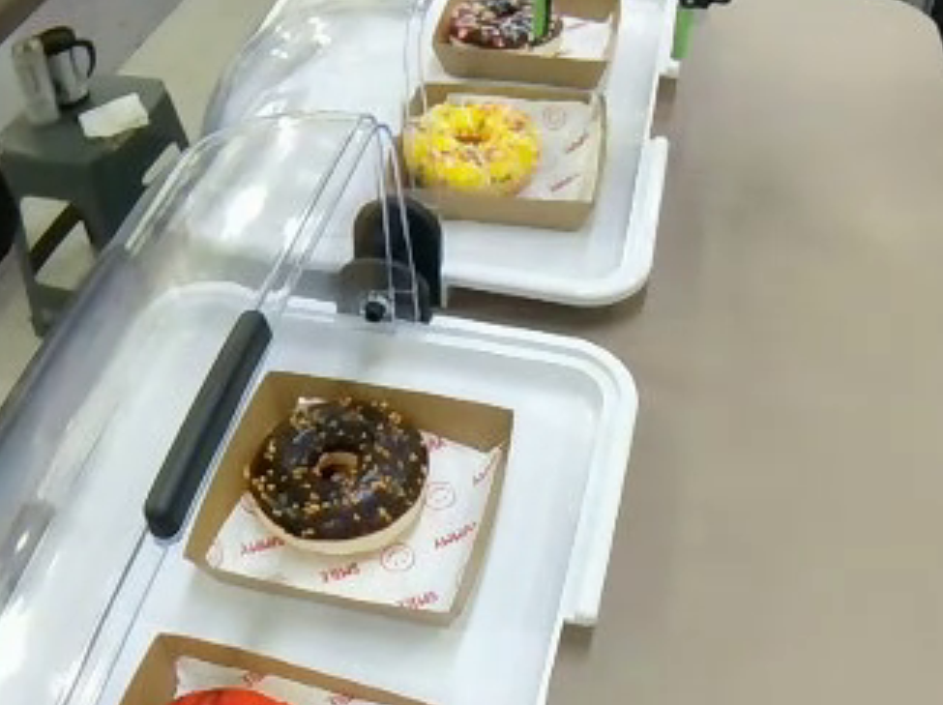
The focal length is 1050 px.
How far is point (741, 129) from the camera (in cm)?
75.7
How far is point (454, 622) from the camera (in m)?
0.498
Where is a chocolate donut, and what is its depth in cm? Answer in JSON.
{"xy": [340, 471], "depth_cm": 53.6}
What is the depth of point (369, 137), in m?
0.476
